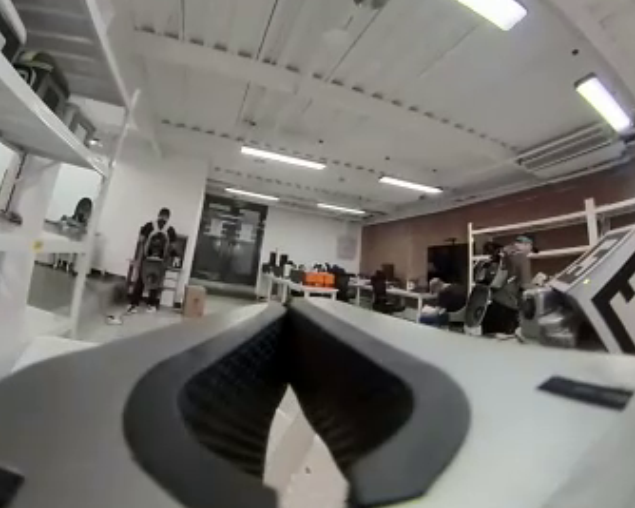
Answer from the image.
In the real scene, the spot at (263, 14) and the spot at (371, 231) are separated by 3.99 meters, point to point.
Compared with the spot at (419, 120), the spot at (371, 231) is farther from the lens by 2.21 meters.
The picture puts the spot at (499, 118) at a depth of 2.78 meters.
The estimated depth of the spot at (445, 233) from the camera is 4.68 meters.
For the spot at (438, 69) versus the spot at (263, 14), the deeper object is the spot at (438, 69).
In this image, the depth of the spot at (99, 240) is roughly 3.71 meters.
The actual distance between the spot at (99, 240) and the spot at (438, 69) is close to 4.92 meters.
